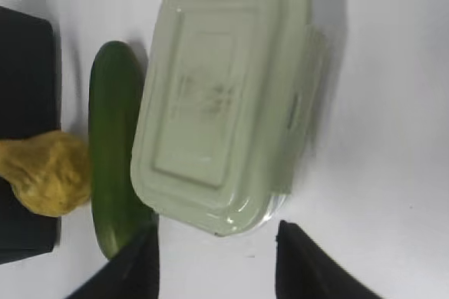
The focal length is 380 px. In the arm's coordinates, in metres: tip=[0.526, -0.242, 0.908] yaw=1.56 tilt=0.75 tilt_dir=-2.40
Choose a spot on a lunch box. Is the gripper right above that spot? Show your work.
Lunch box: pixel (218, 115)
Spot straight below the gripper: (324, 228)
Error right in the image ≈ -0.038 m
Error up in the image ≈ 0.063 m
Image right, in the arm's axes = (cos(yaw), sin(yaw)) = (cos(1.56), sin(1.56)) = (0.011, 1.000)
Image up, in the arm's axes = (-sin(yaw), cos(yaw)) = (-1.000, 0.011)
Move = error right × image right + error up × image up = -0.038 × (0.011, 1.000) + 0.063 × (-1.000, 0.011) = (-0.063, -0.037) m
New position = tip + move = (0.526, -0.242) + (-0.063, -0.037) = (0.463, -0.279) m
Length of the move = √((-0.063)² + (-0.037)²) = 0.073 m
Lined up (within 0.02 m)? 0.073 ≥ 0.02, so no
